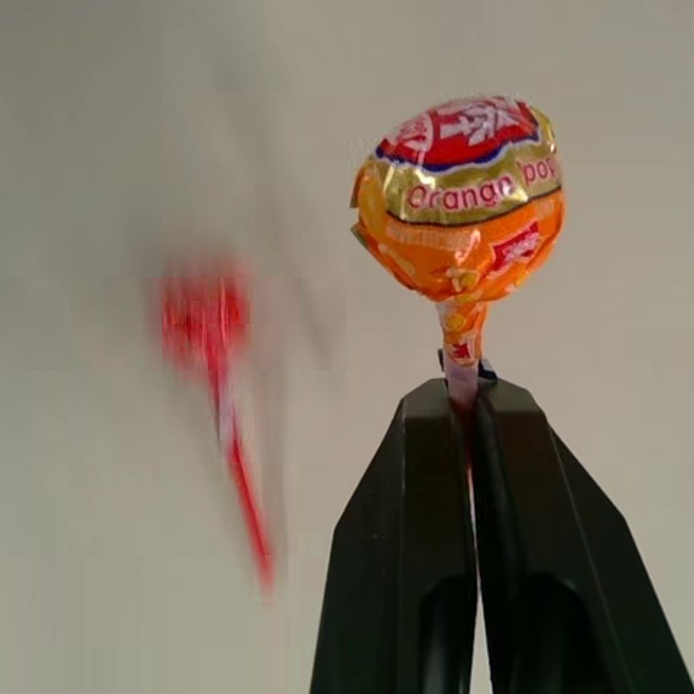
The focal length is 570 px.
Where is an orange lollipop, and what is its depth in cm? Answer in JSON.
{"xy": [457, 195], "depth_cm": 8.2}
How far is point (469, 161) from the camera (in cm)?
8.3
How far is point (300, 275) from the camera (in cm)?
18.4
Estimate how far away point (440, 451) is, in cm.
7.5
